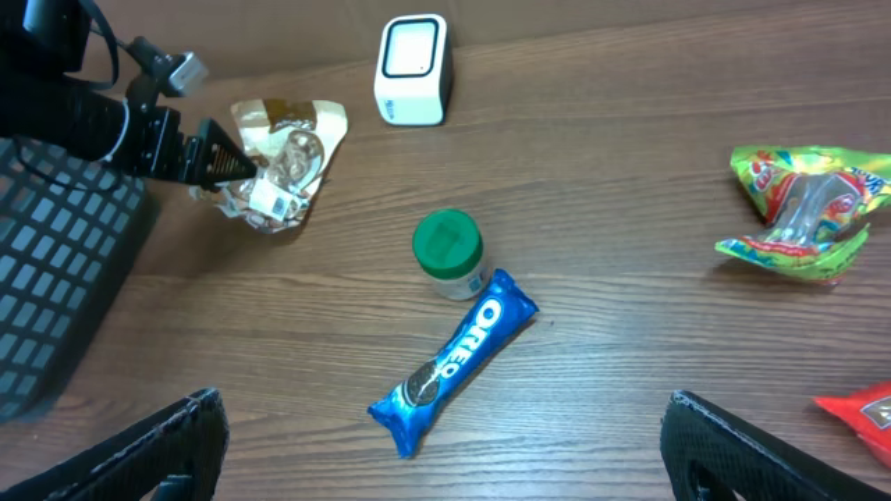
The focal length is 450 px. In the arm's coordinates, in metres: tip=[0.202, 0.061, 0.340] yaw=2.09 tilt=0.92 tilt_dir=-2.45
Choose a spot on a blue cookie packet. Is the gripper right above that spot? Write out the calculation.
Blue cookie packet: at (407, 411)
Where the gripper would land: (528, 463)
Offset right in the picture ≈ -0.103 m
Offset up in the picture ≈ 0.043 m
Picture right, in the arm's axes = (cos(yaw), sin(yaw)) = (cos(2.09), sin(2.09)) = (-0.496, 0.868)
Picture up, in the arm's axes = (-sin(yaw), cos(yaw)) = (-0.868, -0.496)
Move = offset right * picture right + offset up * picture up = -0.103 * (-0.496, 0.868) + 0.043 * (-0.868, -0.496) = (0.014, -0.111) m
New position = tip + move = (0.202, 0.061) + (0.014, -0.111) = (0.216, -0.050) m
Length of the move = sqrt(0.014^2 + (-0.111)^2) = 0.112 m
Lined up (within 0.02 m)? 0.112 >= 0.02, so no
